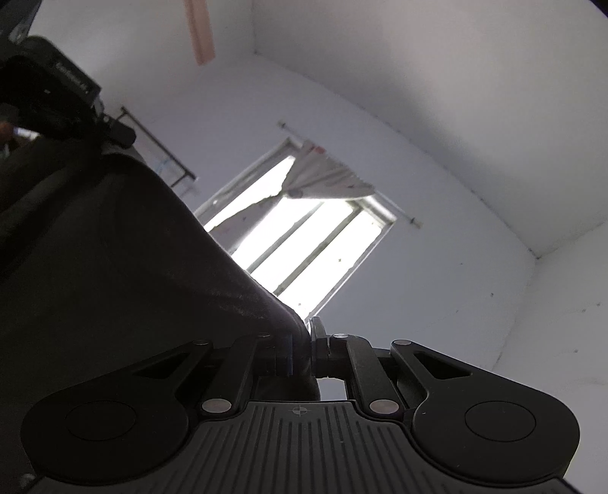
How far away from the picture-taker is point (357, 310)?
1456mm

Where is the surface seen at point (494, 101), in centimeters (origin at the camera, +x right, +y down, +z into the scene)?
(107.1, -85.1, 113.9)

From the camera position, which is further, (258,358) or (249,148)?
(249,148)

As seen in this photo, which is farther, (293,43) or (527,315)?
(293,43)

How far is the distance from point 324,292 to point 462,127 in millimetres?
1316

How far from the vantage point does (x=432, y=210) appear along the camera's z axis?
5.450 ft

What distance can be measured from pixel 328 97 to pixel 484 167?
4.149ft

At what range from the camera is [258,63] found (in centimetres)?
215.6

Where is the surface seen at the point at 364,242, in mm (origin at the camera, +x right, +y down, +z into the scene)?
(377, -80, 1655)

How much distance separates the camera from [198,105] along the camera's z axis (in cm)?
192.3

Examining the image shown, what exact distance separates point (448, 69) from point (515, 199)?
0.922m

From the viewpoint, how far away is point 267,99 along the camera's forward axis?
1967mm

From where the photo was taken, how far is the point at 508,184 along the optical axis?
1434mm

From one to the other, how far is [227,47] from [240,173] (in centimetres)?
141.7

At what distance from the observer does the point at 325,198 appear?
5.465 feet

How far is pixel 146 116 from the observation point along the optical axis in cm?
186.8

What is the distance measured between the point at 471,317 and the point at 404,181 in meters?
0.937

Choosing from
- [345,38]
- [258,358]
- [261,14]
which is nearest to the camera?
[258,358]

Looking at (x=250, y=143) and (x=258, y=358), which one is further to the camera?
(x=250, y=143)

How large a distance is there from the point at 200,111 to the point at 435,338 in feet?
7.253

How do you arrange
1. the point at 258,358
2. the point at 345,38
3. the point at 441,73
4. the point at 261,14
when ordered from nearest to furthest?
the point at 258,358
the point at 441,73
the point at 345,38
the point at 261,14

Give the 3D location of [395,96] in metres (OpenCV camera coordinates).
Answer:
(0.645, -1.075, 1.648)

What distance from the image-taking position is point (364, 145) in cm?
181.9
